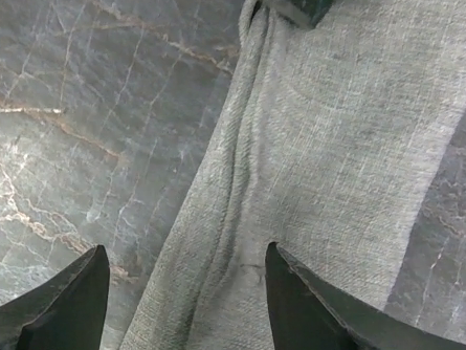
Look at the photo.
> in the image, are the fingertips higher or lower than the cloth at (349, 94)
In the image, the fingertips appear lower than the cloth at (349, 94).
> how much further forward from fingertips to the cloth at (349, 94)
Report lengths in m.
Around 0.05 m to go.
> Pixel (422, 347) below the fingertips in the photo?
Yes.
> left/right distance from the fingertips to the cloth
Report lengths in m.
Just about 0.06 m right.
